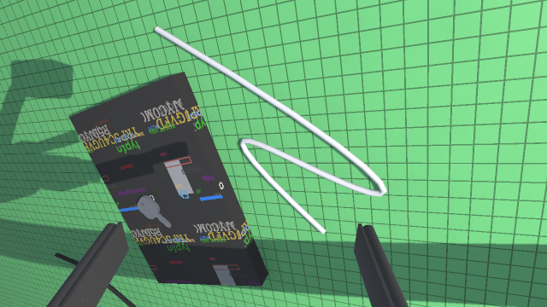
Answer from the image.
distance from the spot at (307,184) to the book at (179,177) is roughly 4.8 inches
distance from the key at (151,210) to the spot at (21,111) is roughly 8.6 inches
distance from the spot at (176,304) to the spot at (390,260) is roughly 11.8 inches
distance from the spot at (261,35) to the spot at (164,87) is roughly 3.7 inches
In this photo, of the spot at (164,87) and the key at (151,210), the more distant one is the key at (151,210).
